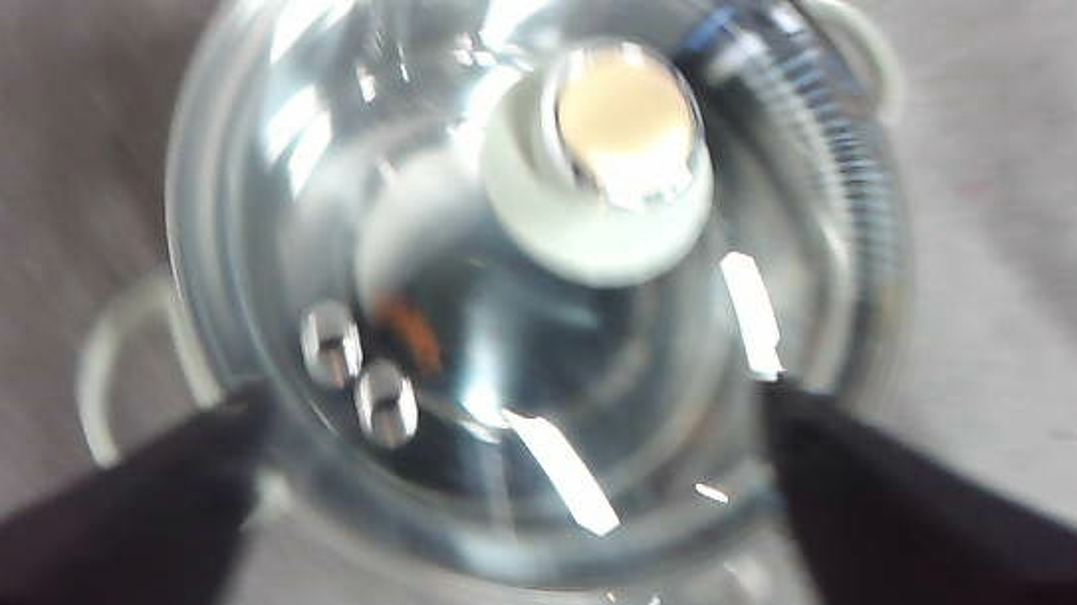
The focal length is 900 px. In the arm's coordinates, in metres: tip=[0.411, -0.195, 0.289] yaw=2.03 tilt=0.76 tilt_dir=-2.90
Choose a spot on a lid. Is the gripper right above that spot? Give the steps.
Lid: at (526, 173)
Going straight down, the gripper lands at: (424, 495)
Offset right in the image ≈ 0.022 m
Offset up in the image ≈ 0.082 m
Image right, in the arm's axes = (cos(yaw), sin(yaw)) = (cos(2.03), sin(2.03)) = (-0.443, 0.896)
Image up, in the arm's axes = (-sin(yaw), cos(yaw)) = (-0.896, -0.443)
Move = offset right × image right + offset up × image up = 0.022 × (-0.443, 0.896) + 0.082 × (-0.896, -0.443) = (-0.083, -0.017) m
Goal = tip + move = (0.411, -0.195) + (-0.083, -0.017) = (0.328, -0.212) m
Length of the move = √((-0.083)² + (-0.017)²) = 0.085 m
Lined up (within 0.02 m)? 0.085 ≥ 0.02, so no
